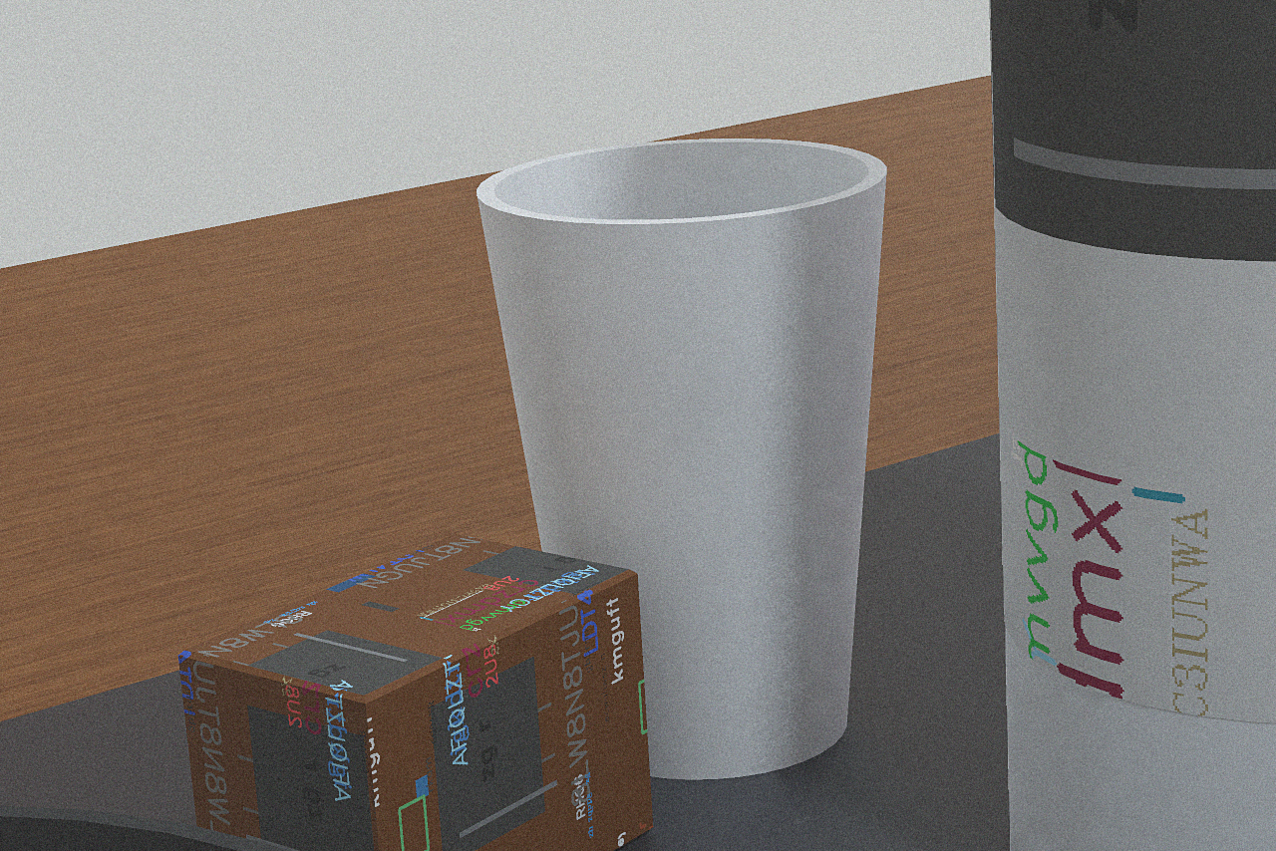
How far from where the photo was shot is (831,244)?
0.461 metres

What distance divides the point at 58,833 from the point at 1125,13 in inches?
6.73

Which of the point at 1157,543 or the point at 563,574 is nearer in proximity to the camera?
the point at 1157,543

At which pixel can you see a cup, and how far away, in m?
(703,416), 0.462 m

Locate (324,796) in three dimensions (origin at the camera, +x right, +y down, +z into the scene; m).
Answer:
(-0.045, 0.054, 0.419)

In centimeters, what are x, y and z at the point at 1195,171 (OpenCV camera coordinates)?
(7.3, -3.3, 37.6)

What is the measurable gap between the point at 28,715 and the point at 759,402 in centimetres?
16.0

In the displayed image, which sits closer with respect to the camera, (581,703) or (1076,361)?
(1076,361)

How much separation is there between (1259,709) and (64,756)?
0.222 metres

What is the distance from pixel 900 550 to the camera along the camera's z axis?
593 mm

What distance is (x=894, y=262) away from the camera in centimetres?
459.8

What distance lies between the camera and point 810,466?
1.548ft

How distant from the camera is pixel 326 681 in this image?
0.416 m

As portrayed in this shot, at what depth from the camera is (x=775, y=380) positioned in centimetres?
46.2

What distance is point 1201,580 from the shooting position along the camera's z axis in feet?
1.286

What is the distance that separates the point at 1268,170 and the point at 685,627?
14.3 centimetres

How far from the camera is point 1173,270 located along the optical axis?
382 millimetres

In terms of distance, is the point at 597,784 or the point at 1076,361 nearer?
the point at 1076,361
